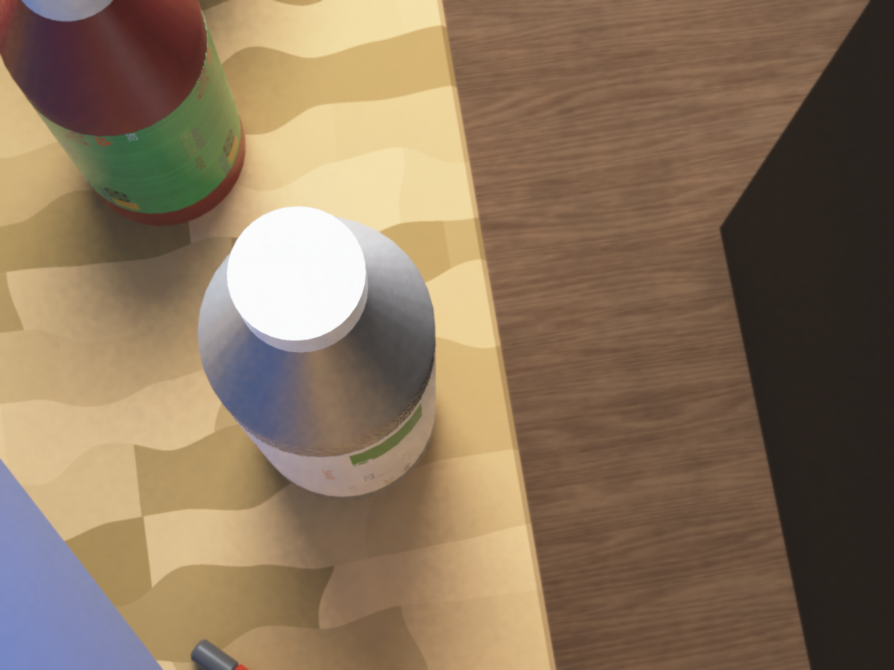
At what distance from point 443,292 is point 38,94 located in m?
0.16

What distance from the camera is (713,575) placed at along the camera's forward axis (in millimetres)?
1370

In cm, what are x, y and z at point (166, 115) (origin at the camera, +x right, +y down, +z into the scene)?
(-8.1, -6.4, 42.9)

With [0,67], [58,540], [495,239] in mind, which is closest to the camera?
[58,540]

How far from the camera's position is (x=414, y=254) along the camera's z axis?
0.52 m

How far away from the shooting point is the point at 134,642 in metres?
0.47

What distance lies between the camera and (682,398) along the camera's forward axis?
1.41 m

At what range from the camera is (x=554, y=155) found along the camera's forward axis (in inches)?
57.33

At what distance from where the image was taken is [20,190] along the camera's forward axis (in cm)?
51.9

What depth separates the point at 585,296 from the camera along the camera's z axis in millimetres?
1426

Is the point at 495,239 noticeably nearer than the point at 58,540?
No

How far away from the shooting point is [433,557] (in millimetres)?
493

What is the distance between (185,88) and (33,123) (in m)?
0.12

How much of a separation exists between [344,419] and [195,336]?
6.28 inches

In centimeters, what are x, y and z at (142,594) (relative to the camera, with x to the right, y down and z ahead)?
(-10.1, 8.6, 49.0)

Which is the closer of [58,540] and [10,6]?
[10,6]

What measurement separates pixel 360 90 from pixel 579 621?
3.005 ft

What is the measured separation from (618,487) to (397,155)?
0.91m

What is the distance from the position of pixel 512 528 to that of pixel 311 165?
145mm

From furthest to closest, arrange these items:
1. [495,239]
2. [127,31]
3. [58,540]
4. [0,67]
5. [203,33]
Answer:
1. [495,239]
2. [0,67]
3. [58,540]
4. [203,33]
5. [127,31]

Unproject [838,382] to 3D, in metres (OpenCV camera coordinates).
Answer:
(0.300, 0.036, 1.134)

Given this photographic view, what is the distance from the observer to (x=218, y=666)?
47.7 cm

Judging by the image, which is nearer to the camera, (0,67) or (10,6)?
(10,6)
